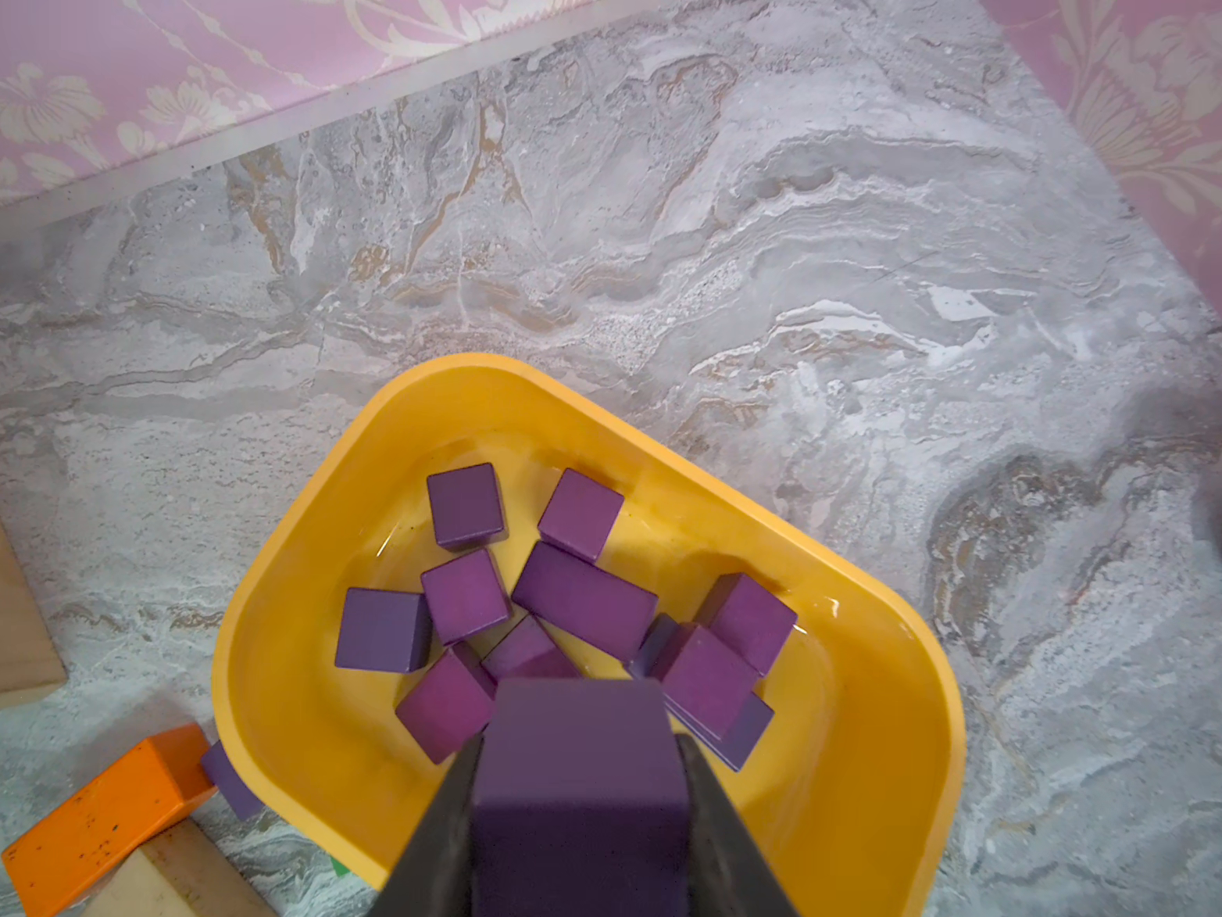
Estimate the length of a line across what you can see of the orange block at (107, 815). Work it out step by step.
Actual size ≈ 2.9 cm
Opposite edges: (85, 787), (134, 849)
Apparent size = √((134 − 85)² + (849 − 787)²) = 79 px
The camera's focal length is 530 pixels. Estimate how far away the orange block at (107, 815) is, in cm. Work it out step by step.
Distance from the camera = focal length × actual size ÷ apparent size = 530 × 2.9 ÷ 79 = 19.5 cm
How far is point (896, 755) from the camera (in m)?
0.199
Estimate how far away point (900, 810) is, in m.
0.187
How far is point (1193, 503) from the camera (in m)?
0.274
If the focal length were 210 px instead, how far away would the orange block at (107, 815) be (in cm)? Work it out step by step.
Distance from the camera = focal length × actual size ÷ apparent size = 210 × 2.9 ÷ 79 = 7.7 cm
